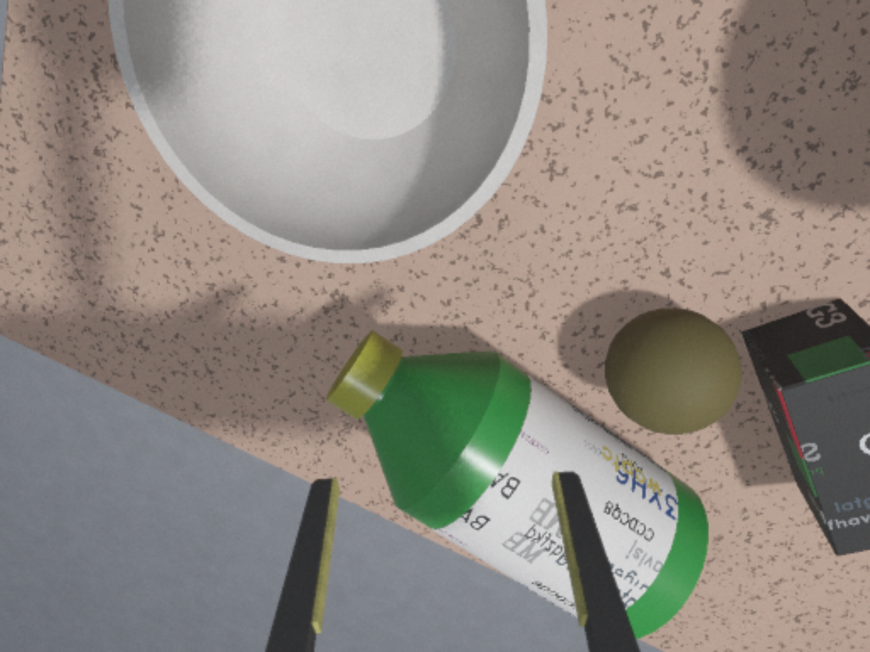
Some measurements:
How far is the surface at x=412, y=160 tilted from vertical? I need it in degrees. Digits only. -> 41
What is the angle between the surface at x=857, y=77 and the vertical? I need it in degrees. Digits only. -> 90
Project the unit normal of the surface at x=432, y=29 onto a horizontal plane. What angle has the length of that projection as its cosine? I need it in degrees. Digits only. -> 90
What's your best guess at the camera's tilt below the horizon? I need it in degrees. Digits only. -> 60
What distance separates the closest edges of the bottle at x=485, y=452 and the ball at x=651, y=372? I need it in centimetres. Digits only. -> 1
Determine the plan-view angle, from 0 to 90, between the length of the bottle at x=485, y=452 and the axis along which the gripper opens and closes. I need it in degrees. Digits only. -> 37
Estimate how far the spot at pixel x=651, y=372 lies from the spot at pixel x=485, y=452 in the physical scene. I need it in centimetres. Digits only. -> 6
